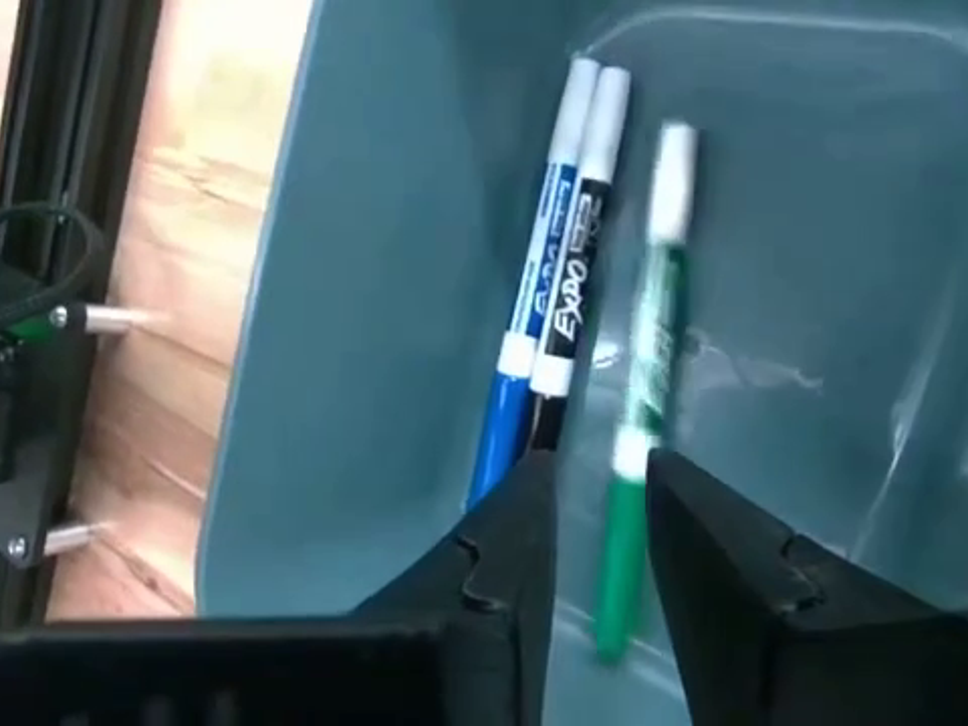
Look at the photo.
Suppose the picture is shown in a mirror. Does the green marker seen at (x=652, y=343) then appear on the left?
(A) no (B) yes
B

To get the green marker seen at (x=652, y=343) more centred, should the arm rotate the camera a bit right?
(A) no (B) yes
B

